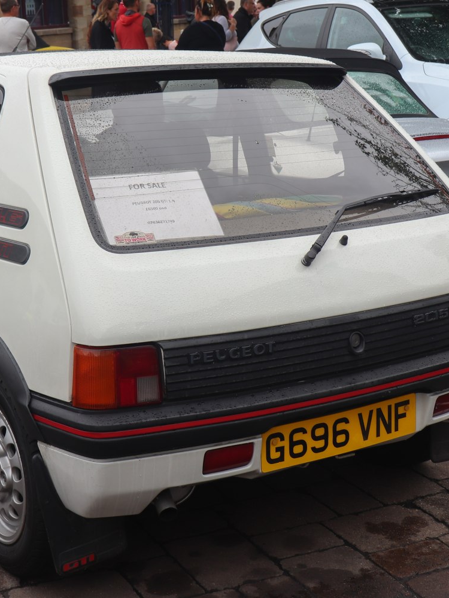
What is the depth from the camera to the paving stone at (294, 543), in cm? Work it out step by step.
Edges: (255, 539), (343, 543)
Physical span across the line of sight ≈ 30.9 cm
Apparent span = √((343 - 255)² + (543 - 539)²) = 88 px
Focal length ≈ 930 px
Depth = focal length · physical span / apparent span = 930 · 30.9 / 88 = 326.6 cm
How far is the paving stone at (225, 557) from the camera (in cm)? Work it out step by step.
Edges: (169, 547), (280, 573)
Physical span across the line of sight ≈ 38.7 cm
Apparent span = √((280 - 169)² + (573 - 547)²) = 114 px
Depth = focal length · physical span / apparent span = 930 · 38.7 / 114 = 315.7 cm
